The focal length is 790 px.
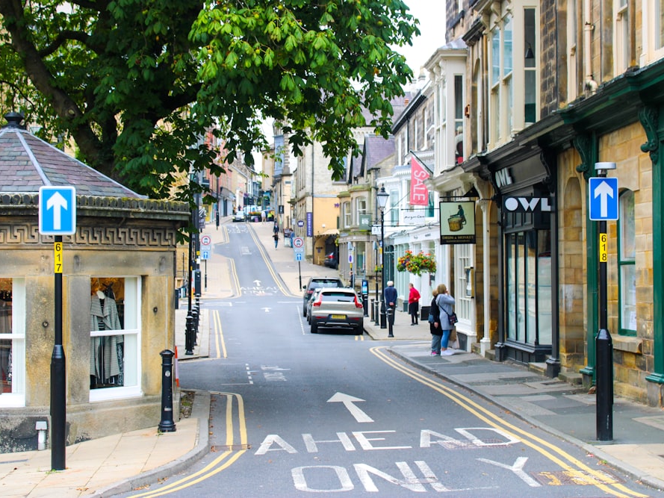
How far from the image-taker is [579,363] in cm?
1561

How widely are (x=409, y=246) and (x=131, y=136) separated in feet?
90.4

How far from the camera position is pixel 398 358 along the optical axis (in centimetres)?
2218

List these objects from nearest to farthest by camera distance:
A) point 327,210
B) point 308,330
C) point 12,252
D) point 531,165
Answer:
point 12,252 → point 531,165 → point 308,330 → point 327,210

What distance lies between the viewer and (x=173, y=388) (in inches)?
497

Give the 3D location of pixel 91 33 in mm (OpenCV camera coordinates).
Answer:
(-4853, -4341, 15952)

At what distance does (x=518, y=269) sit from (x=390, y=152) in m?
37.4

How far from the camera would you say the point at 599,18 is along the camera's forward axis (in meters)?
13.9

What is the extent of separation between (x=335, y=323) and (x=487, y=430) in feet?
62.9

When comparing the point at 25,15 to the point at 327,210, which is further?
the point at 327,210

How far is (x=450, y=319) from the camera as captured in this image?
21235mm

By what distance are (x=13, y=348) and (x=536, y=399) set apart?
8.50m

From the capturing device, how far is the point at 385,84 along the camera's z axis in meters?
13.3

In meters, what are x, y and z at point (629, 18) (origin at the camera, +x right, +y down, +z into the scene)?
(4.79, -3.72, 12.78)

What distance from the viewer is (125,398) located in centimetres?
1133

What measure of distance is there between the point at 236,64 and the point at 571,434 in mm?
7300

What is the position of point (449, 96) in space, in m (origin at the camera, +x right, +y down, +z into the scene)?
(3.44, -4.47, 23.22)

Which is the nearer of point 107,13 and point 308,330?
point 107,13

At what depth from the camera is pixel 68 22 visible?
17408mm

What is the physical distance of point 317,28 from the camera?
13335mm

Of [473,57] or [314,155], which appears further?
[314,155]

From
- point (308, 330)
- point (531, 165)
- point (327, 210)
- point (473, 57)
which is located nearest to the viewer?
point (531, 165)

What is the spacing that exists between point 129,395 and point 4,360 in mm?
1797
